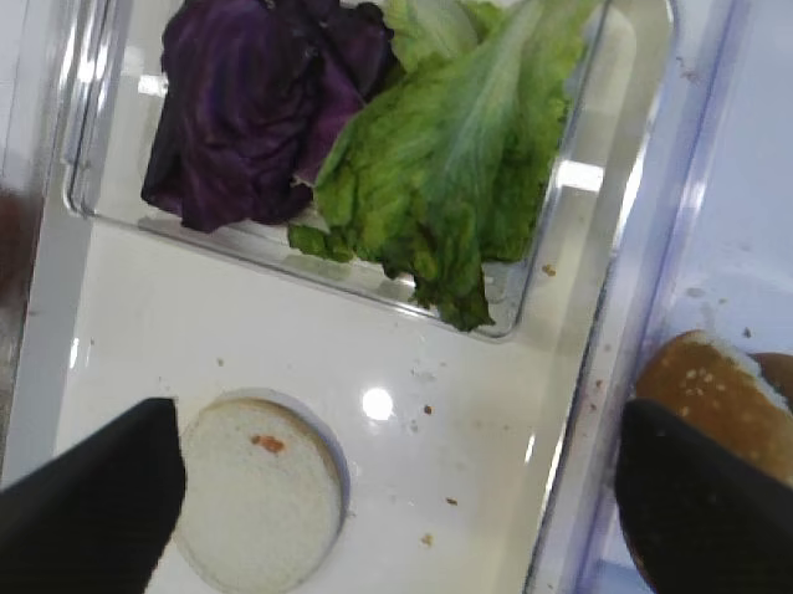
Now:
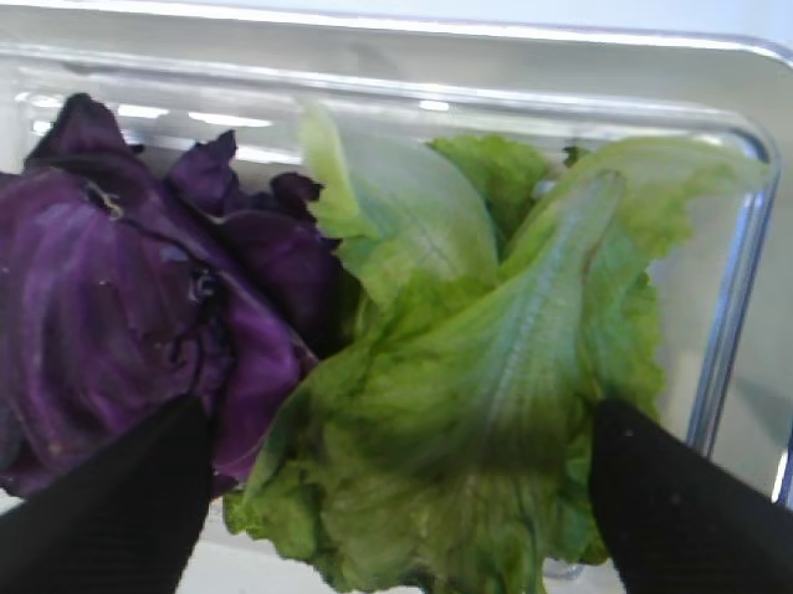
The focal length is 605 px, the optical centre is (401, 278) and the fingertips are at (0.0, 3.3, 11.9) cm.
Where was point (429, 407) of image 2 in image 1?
[431, 110]
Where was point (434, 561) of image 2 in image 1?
[420, 207]
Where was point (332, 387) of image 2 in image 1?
[378, 104]
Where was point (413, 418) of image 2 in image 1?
[421, 116]
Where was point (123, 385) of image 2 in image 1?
[254, 112]
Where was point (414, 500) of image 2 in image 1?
[414, 167]
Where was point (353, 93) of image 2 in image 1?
out of view
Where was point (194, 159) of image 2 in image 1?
out of view
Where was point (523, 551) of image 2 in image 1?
[470, 222]
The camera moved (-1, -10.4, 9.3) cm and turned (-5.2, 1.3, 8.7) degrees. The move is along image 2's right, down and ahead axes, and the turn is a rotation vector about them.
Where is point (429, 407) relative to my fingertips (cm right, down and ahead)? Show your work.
Match in image 1: (431, 110)
Lens distortion: small
Corrected for the turn = (431, 110) rotated by (5.2, -1.3, -8.7) degrees = (387, 48)
Disparity in y = 48 - 407 = -359 px
Pixels from centre = 48 - 278 = -230 px
Depth = (focal length * move down - pixels from centre * move ahead) / disparity = (605 * (-10.4) - (-230) * 9.3) / (-359) = (-6292 - (-2139)) / (-359) = -4153 / (-359) = 11.6 cm
Right of the camera = (x - centre x) * depth / focal length = (429 - 401) * 11.6 / 605 = 0.5 cm
Down from the camera = (y - centre y) * depth / focal length = (407 - 278) * 11.6 / 605 = 2.5 cm
From the fingertips = (right, down, depth) - fingertips = (0.5, 2.5, 11.6) - (0.0, 3.3, 11.9) = (0.5, -0.8, -0.3) cm
If I closed now, would that point be between the fingertips? yes
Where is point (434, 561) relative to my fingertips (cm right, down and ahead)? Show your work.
Match in image 1: (420, 207)
Lens distortion: small
Corrected for the turn = (420, 207) rotated by (5.2, -1.3, -8.7) degrees = (391, 150)
Disparity in y = 150 - 561 = -411 px
Pixels from centre = 150 - 278 = -128 px
Depth = (focal length * move down - pixels from centre * move ahead) / disparity = (605 * (-10.4) - (-128) * 9.3) / (-411) = (-6292 - (-1190.4)) / (-411) = -5101.6 / (-411) = 12.4 cm
Right of the camera = (x - centre x) * depth / focal length = (434 - 401) * 12.4 / 605 = 0.7 cm
Down from the camera = (y - centre y) * depth / focal length = (561 - 278) * 12.4 / 605 = 5.8 cm
From the fingertips = (right, down, depth) - fingertips = (0.7, 5.8, 12.4) - (0.0, 3.3, 11.9) = (0.7, 2.5, 0.5) cm
If I closed now, would that point be between the fingertips? no
